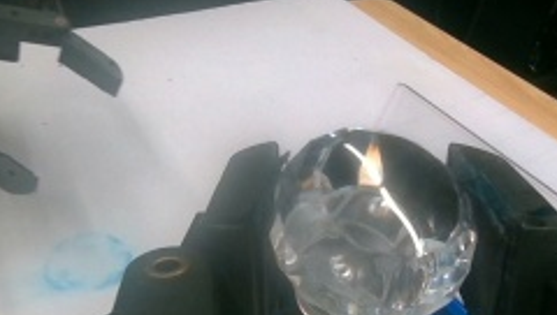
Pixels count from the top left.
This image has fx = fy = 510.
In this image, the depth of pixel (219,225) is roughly 0.076 metres.
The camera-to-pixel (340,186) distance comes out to 0.086 metres.
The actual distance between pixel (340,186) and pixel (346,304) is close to 0.020 metres.
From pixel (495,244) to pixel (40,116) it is 0.406 metres.
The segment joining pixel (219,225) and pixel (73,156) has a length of 0.337 metres.
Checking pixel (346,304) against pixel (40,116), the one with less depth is pixel (346,304).
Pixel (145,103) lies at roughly 0.439 metres from the camera.
